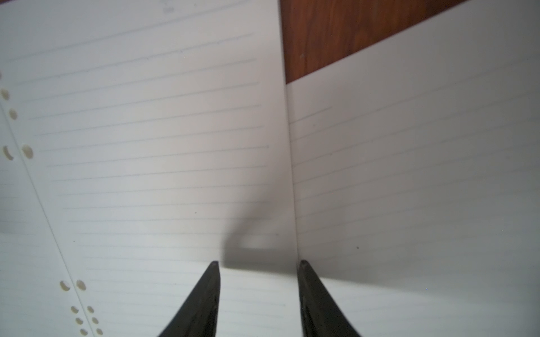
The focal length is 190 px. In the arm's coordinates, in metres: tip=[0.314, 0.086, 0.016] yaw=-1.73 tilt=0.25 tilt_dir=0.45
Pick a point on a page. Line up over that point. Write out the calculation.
Page: pixel (415, 127)
Where the gripper would land: (267, 266)
Gap right in the image ≈ 0.057 m
Gap up in the image ≈ 0.070 m
Image right, in the arm's axes = (cos(yaw), sin(yaw)) = (cos(-1.73), sin(-1.73)) = (-0.159, -0.987)
Image up, in the arm's axes = (-sin(yaw), cos(yaw)) = (0.987, -0.159)
Move = gap right × image right + gap up × image up = 0.057 × (-0.159, -0.987) + 0.070 × (0.987, -0.159) = (0.060, -0.067) m
Target = tip + move = (0.314, 0.086) + (0.060, -0.067) = (0.374, 0.019) m
Distance to move = √(0.060² + (-0.067)²) = 0.090 m
Lined up before the move (within 0.02 m)? 0.090 ≥ 0.02, so no
